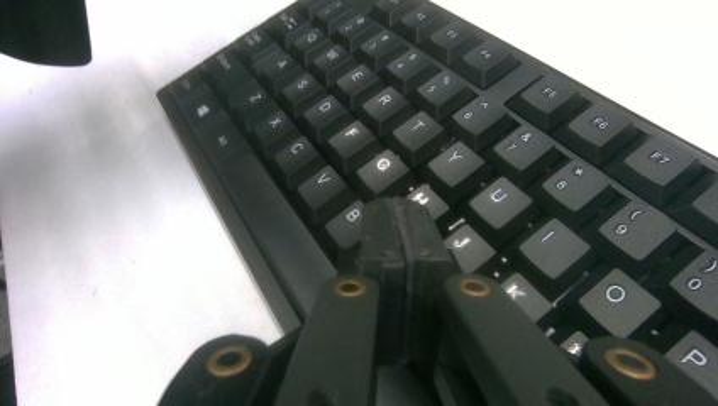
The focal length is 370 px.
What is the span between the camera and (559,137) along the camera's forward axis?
0.118m

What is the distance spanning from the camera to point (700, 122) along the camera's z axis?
0.132 meters

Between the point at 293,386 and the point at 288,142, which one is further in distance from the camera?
the point at 288,142

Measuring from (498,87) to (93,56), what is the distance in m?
0.254

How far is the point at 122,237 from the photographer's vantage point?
0.159 m

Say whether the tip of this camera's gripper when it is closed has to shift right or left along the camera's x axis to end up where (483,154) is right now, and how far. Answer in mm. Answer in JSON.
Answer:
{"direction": "right", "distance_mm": 32}

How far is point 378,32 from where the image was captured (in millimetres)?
162

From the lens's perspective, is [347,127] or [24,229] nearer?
[347,127]

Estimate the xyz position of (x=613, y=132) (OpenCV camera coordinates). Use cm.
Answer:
(7.7, -2.1, 11.0)

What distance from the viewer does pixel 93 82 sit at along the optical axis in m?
0.224

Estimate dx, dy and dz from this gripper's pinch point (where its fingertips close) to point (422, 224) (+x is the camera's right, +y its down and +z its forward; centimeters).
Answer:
(0.6, -0.2, -2.9)

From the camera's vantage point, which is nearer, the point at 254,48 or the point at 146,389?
the point at 146,389

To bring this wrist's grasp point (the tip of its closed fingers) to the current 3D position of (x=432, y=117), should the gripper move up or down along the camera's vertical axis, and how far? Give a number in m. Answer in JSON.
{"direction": "up", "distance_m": 0.038}

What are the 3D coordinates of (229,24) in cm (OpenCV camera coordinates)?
(-8.1, -11.2, 22.9)

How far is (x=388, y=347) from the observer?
74 mm

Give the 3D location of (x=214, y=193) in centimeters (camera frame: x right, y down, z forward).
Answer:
(-5.6, -0.4, 14.3)

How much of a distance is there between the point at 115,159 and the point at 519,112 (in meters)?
0.187

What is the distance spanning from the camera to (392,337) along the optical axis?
7.4 centimetres

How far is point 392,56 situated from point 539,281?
0.104m

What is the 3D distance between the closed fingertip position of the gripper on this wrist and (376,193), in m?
0.012

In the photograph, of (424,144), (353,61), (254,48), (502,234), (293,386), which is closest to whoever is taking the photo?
(293,386)

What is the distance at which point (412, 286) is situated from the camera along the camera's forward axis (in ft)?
0.236

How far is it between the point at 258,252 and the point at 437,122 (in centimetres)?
7.7

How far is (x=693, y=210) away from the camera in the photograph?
9.5cm

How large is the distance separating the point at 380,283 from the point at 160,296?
108 millimetres

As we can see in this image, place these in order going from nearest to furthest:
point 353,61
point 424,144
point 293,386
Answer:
point 293,386 → point 424,144 → point 353,61

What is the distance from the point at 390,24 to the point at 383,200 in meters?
0.106
